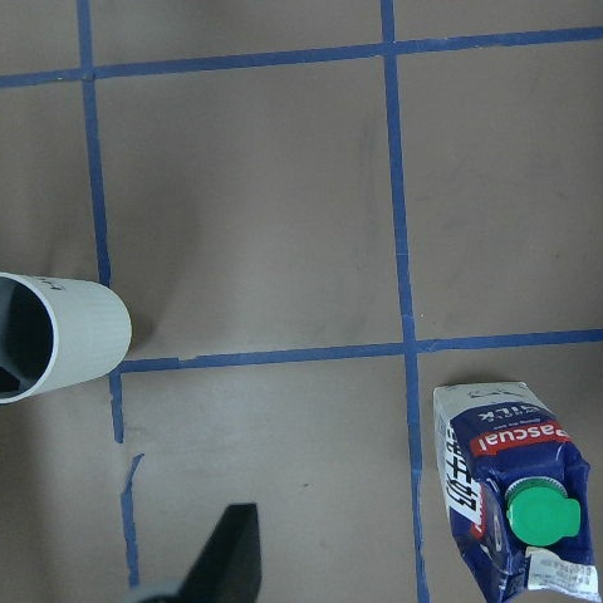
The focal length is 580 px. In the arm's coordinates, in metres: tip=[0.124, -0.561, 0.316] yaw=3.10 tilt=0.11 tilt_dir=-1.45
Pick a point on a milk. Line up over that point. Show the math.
Milk: at (513, 465)
Going straight down, the gripper lands at: (412, 370)
Offset right in the picture ≈ 0.048 m
Offset up in the picture ≈ -0.028 m
Picture right, in the arm's axes = (cos(yaw), sin(yaw)) = (cos(3.10), sin(3.10)) = (-0.999, 0.042)
Picture up, in the arm's axes = (-sin(yaw), cos(yaw)) = (-0.042, -0.999)
Move = offset right · picture right + offset up · picture up = 0.048 · (-0.999, 0.042) + (-0.028) · (-0.042, -0.999) = (-0.047, 0.030) m
Goal = tip + move = (0.124, -0.561) + (-0.047, 0.030) = (0.077, -0.531) m
Distance to move = √((-0.047)² + 0.030²) = 0.056 m
Already lined up (within 0.02 m)? 0.056 ≥ 0.02, so no
